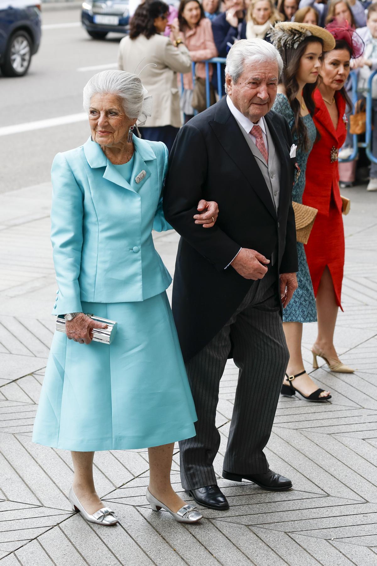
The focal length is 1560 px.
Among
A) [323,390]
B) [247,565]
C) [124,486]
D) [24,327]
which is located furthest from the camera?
[24,327]

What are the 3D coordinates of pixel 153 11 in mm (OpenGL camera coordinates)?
(-328, 2543, -14641)

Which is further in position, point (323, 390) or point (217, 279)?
point (323, 390)

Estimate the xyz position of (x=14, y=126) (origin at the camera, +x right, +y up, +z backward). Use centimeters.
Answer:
(-255, 228, -2284)

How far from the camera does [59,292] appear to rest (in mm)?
5637

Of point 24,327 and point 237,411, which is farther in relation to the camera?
point 24,327

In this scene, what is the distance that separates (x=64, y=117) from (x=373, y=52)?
864cm

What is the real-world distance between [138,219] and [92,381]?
612 millimetres

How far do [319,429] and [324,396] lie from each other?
550 millimetres

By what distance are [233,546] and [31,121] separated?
60.1 feet

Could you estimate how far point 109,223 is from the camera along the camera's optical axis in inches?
220

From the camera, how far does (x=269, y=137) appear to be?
6.10 metres

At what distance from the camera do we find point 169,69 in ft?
50.5

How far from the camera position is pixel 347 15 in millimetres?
17891

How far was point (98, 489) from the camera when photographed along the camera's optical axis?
6559mm

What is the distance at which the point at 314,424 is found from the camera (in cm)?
767

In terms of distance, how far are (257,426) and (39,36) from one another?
2425 cm

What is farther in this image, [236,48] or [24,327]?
[24,327]

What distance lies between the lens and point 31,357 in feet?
29.8

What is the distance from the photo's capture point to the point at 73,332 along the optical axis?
18.3 ft

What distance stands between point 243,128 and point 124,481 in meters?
1.71

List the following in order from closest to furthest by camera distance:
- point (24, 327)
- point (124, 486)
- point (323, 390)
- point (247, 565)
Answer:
point (247, 565) → point (124, 486) → point (323, 390) → point (24, 327)

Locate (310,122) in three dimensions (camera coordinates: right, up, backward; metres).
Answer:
(0.61, 0.79, -7.75)
